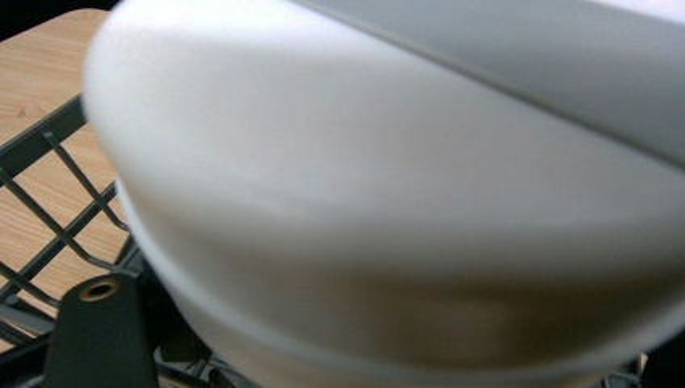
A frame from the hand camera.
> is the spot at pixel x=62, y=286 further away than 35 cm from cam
No.
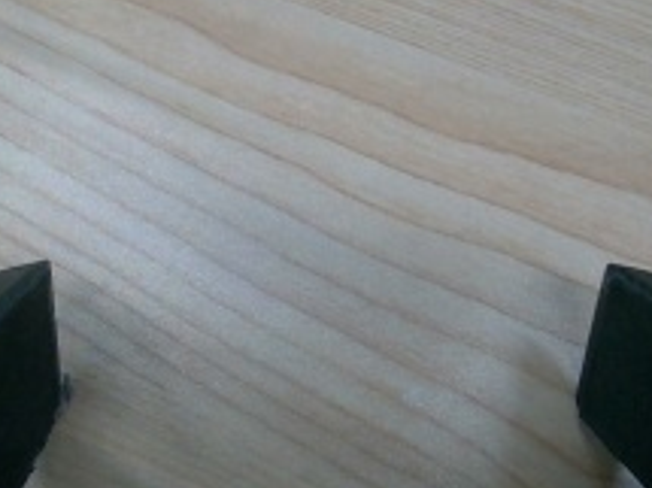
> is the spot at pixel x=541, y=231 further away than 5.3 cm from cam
Yes.
